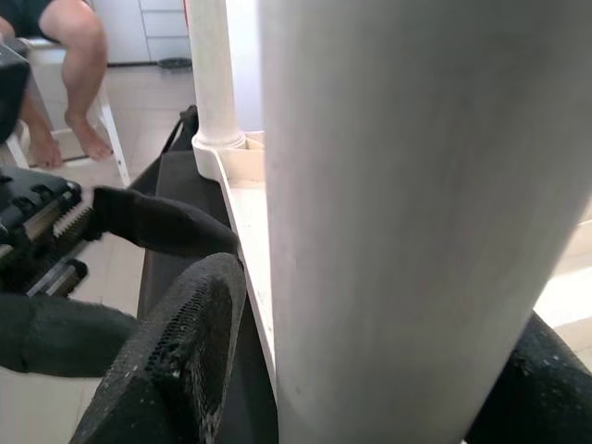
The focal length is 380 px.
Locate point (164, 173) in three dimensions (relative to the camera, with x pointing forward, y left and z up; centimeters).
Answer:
(41.3, 14.6, 4.9)

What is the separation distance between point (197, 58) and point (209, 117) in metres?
0.056

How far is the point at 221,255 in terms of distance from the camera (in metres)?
0.095

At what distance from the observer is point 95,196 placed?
18.7 centimetres

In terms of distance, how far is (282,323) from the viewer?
0.213 ft

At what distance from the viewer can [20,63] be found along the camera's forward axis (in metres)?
0.153

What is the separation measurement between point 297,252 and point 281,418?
4.2cm

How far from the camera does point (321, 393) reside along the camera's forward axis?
60mm

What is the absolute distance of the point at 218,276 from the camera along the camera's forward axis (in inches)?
3.20

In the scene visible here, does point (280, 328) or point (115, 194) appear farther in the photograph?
point (115, 194)

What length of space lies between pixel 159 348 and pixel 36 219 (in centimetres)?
12.9

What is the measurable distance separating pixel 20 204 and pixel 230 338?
12.5 cm

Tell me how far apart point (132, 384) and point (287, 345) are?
0.025 meters

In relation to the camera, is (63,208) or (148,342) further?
(63,208)

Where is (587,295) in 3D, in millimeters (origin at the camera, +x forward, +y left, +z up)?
(221, -173, -46)

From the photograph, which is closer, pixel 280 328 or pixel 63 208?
pixel 280 328

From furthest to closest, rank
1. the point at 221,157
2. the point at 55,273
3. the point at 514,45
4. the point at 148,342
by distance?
the point at 221,157 → the point at 55,273 → the point at 148,342 → the point at 514,45

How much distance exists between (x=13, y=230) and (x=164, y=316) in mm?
117

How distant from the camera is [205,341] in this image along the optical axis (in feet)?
0.217

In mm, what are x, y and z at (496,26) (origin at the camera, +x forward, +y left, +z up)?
(38, -21, 20)

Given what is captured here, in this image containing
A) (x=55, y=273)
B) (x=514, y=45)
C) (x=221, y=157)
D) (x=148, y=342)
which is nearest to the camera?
(x=514, y=45)

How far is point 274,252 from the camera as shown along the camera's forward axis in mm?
60

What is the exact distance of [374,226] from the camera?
4.9cm
